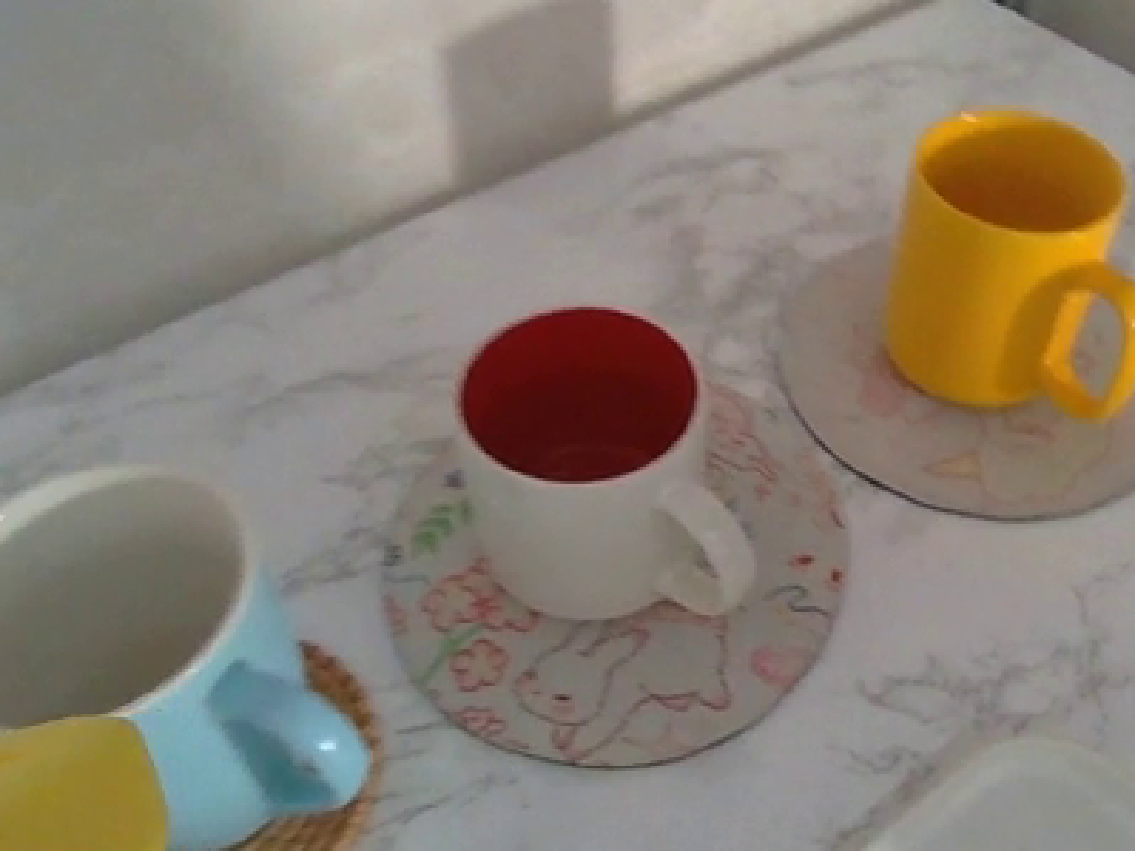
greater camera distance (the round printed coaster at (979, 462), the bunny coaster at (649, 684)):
round printed coaster
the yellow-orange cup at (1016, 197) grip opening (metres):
0.087
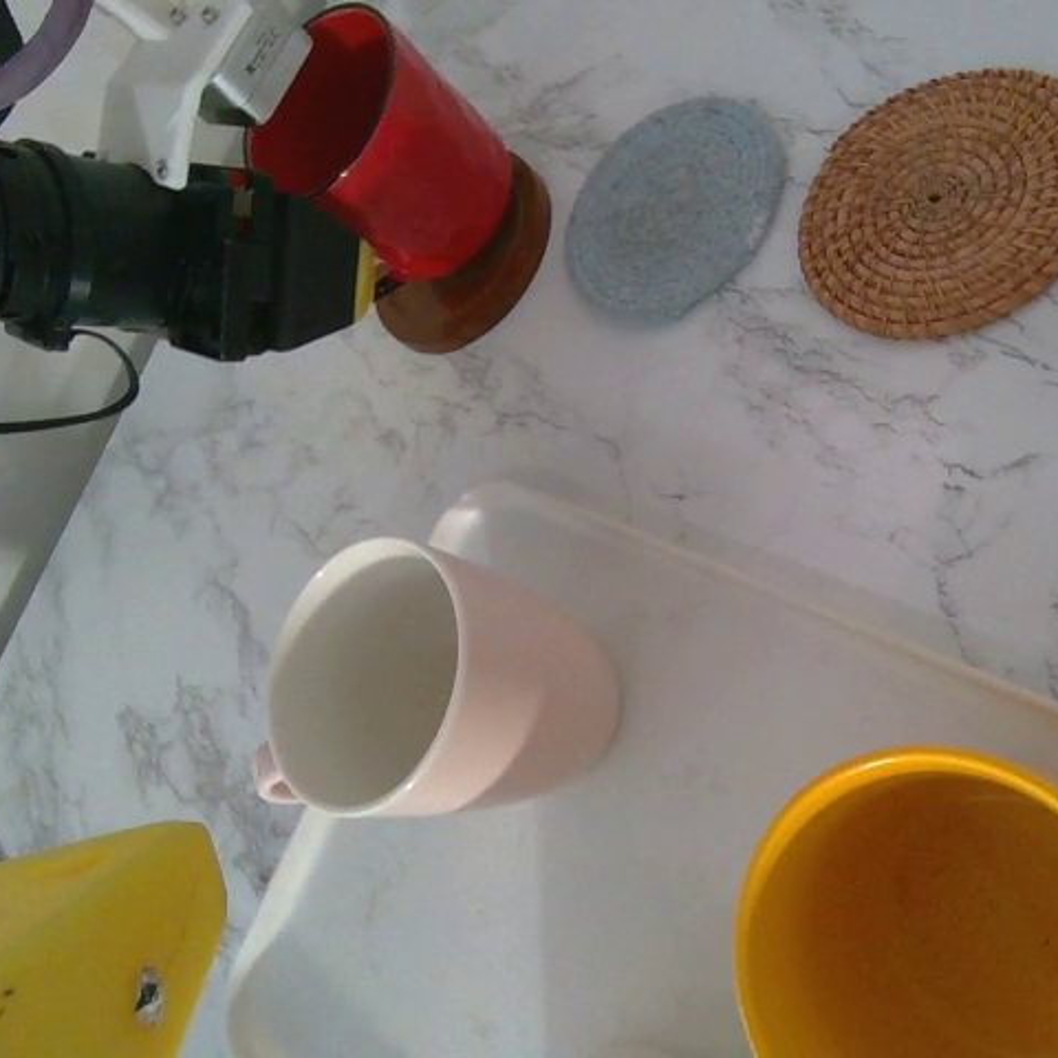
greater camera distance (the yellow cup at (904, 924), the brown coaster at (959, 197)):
brown coaster
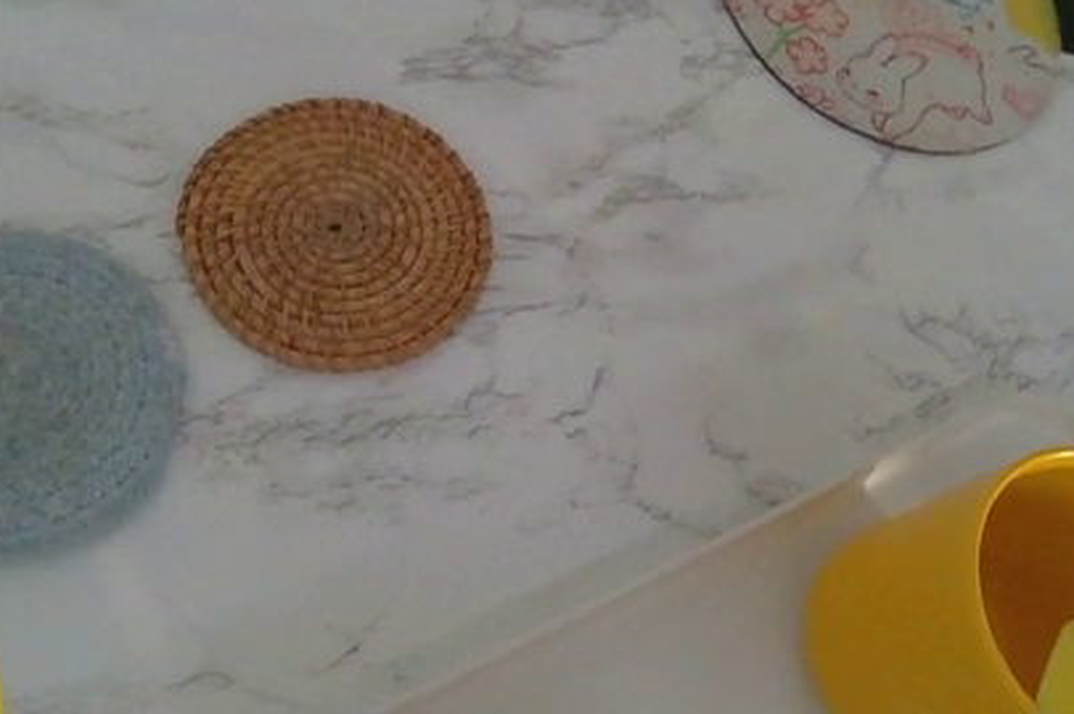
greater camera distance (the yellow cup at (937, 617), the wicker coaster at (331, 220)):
wicker coaster
